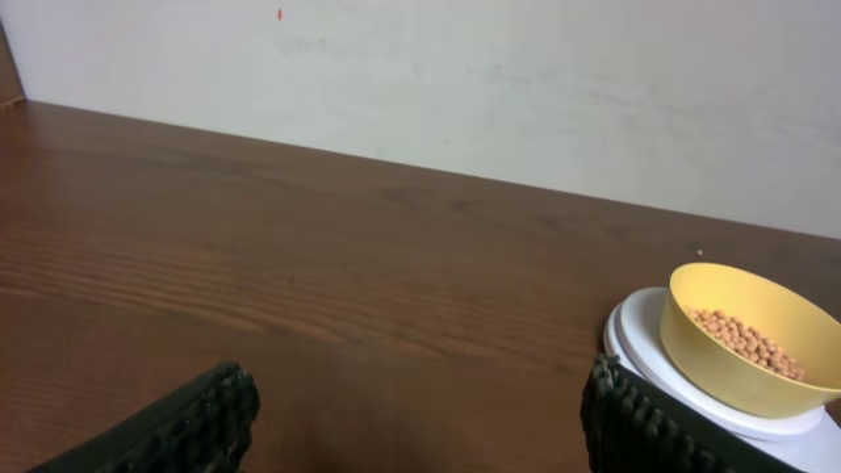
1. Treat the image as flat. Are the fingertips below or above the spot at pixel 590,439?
above
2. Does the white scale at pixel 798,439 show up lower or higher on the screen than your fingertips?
lower
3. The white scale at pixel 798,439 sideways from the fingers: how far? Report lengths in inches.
9.7 in to the right
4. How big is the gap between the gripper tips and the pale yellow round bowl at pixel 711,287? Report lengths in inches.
approx. 13.3 in
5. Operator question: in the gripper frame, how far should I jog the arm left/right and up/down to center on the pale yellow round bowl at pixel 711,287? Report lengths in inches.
9.1 in to the right; 4.5 in down
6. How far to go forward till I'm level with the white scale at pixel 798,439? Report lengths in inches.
approx. 4.7 in
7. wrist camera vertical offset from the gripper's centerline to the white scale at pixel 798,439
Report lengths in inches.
6.6 in down
